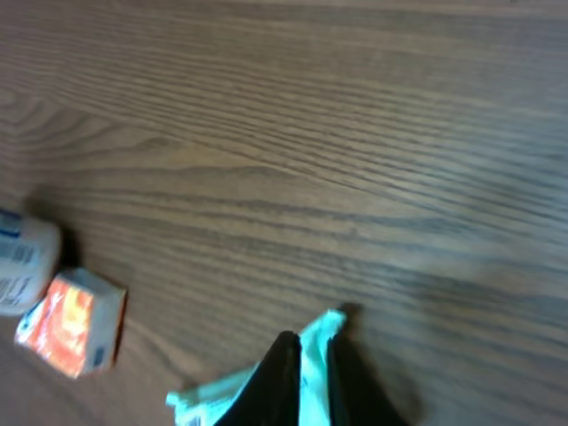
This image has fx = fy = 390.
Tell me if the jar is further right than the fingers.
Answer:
nope
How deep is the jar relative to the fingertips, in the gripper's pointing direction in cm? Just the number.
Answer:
12.8
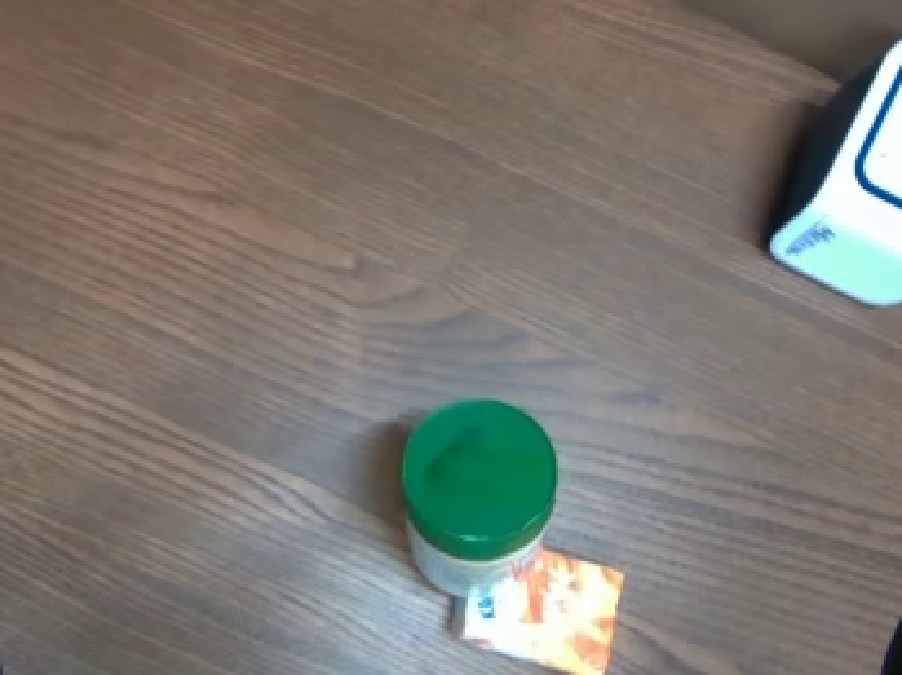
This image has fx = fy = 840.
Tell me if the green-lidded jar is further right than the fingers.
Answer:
yep
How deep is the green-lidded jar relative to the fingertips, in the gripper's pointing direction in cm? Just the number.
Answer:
23.1
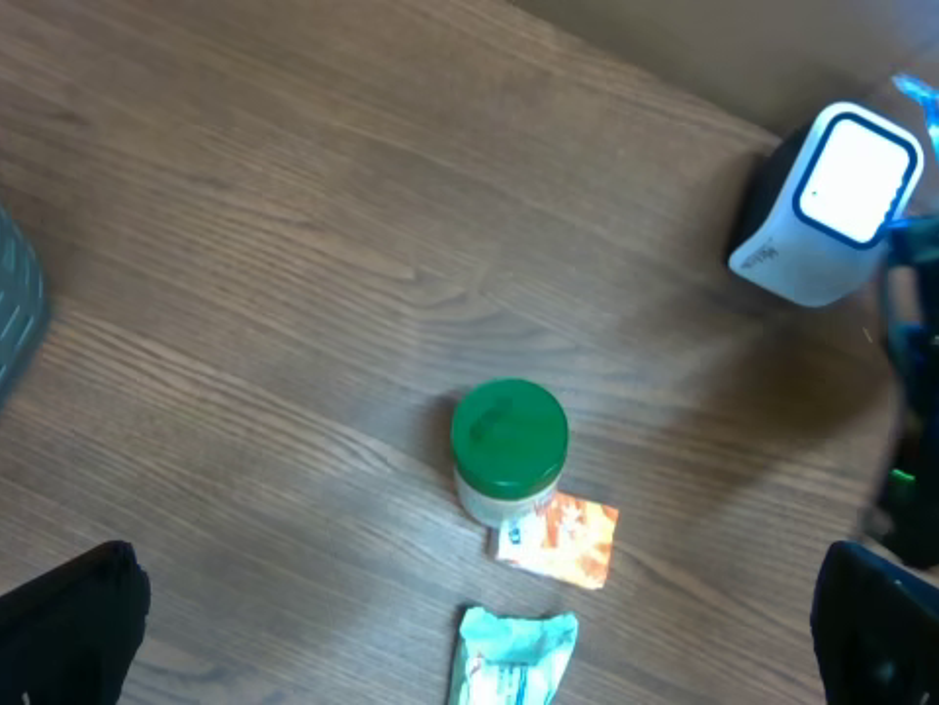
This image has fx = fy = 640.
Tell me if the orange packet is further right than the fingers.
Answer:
yep
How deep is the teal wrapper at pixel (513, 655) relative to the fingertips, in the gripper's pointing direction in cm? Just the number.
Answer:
19.6
